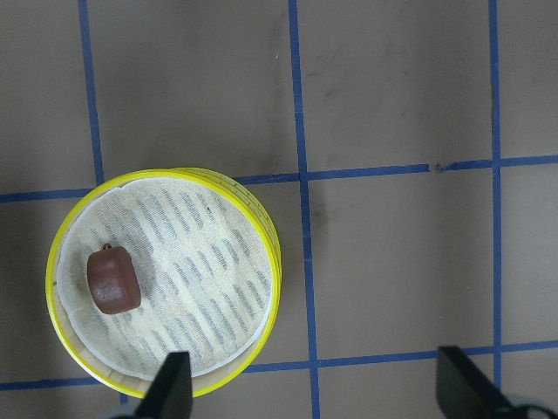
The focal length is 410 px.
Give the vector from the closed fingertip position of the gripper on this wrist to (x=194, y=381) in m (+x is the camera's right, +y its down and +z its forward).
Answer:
(-0.099, 0.118, 0.253)

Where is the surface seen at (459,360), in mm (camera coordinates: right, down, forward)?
(58, 49, 131)

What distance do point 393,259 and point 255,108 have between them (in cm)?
25.0

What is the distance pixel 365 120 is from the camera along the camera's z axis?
19.10 inches

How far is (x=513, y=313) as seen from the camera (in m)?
0.518

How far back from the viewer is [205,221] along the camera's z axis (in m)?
0.441

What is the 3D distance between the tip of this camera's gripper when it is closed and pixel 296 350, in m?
0.377

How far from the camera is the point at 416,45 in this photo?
1.563ft

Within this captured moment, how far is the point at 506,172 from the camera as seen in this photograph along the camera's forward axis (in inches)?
19.53

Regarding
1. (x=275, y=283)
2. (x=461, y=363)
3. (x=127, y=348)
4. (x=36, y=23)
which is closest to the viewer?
(x=461, y=363)

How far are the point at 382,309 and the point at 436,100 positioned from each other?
0.264 m

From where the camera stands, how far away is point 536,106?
48.8 centimetres

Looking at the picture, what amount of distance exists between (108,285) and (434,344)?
398 mm

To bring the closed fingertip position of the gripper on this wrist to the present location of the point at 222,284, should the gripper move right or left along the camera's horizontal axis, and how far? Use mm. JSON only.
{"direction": "left", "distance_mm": 76}

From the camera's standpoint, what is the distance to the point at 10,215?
488mm

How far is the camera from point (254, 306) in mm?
436

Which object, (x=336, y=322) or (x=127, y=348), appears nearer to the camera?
(x=127, y=348)

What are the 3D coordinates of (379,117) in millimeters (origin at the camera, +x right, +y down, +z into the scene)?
(118, -110, 485)

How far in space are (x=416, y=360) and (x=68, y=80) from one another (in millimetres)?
546

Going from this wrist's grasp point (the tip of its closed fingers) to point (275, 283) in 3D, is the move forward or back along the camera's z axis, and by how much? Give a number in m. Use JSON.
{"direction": "forward", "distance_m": 0.235}

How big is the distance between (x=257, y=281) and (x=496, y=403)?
336 mm

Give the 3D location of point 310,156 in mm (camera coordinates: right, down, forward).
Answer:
(36, -64, 489)

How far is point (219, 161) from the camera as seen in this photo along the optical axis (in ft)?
1.601

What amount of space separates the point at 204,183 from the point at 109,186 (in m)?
0.085

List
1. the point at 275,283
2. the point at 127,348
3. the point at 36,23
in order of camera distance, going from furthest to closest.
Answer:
the point at 36,23
the point at 127,348
the point at 275,283

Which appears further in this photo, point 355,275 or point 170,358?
point 355,275

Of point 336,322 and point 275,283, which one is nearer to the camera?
point 275,283
